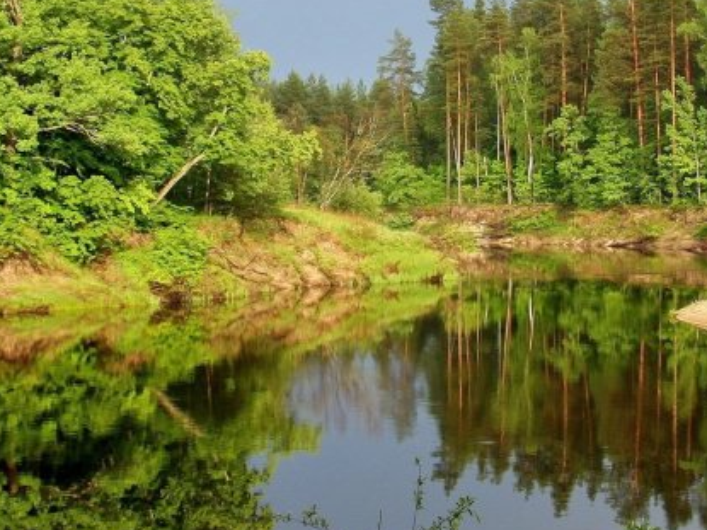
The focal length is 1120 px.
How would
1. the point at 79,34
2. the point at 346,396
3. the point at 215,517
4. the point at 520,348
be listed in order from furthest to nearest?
the point at 79,34 > the point at 520,348 > the point at 346,396 > the point at 215,517

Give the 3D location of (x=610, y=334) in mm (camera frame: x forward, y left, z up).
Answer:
(42769, -9924, -2685)

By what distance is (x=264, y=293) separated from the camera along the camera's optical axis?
2191 inches

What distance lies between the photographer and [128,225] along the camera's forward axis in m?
51.7

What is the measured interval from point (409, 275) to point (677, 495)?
140 ft

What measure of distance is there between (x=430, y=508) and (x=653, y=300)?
33966mm

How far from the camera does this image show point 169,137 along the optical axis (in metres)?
52.7

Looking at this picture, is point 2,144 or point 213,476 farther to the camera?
point 2,144

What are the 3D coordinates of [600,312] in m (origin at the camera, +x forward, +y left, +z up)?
(49.49, -11.04, -2.12)

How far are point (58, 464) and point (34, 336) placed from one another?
1819 cm

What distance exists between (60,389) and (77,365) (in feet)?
12.8

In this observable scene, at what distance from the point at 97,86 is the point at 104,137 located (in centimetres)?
217

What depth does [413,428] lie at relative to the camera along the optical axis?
93.3ft

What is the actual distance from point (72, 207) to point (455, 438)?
2693 centimetres

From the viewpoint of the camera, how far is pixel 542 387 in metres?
33.3

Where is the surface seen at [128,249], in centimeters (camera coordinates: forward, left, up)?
(5122, 996, 76)

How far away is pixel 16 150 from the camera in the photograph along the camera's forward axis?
46.6 metres

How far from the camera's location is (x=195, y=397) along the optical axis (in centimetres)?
3137

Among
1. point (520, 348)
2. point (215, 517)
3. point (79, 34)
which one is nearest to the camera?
point (215, 517)

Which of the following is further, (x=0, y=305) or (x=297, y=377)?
(x=0, y=305)

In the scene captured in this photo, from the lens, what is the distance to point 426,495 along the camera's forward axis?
22.4 meters

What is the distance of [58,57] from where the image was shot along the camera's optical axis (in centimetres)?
4775

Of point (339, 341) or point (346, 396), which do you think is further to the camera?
point (339, 341)
